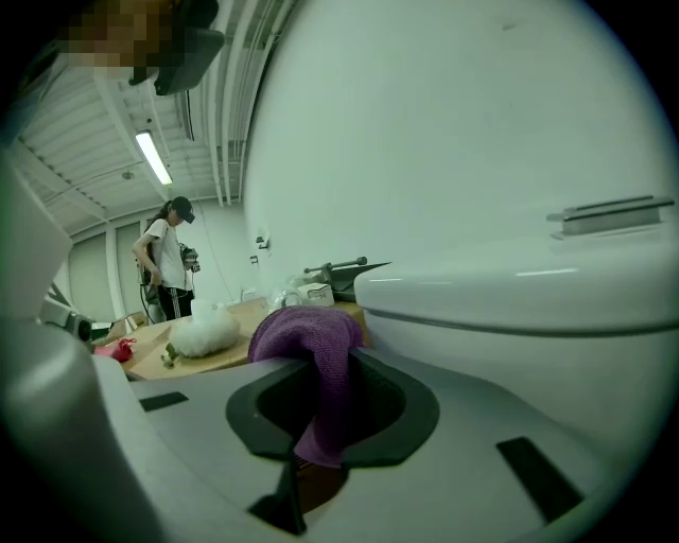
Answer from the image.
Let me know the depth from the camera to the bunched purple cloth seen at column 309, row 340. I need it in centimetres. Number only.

9.0

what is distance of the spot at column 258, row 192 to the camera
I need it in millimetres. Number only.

1482

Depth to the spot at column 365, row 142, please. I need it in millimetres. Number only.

335

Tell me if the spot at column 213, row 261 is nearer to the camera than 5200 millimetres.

yes

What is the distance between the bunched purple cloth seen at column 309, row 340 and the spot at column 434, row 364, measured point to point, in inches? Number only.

3.1

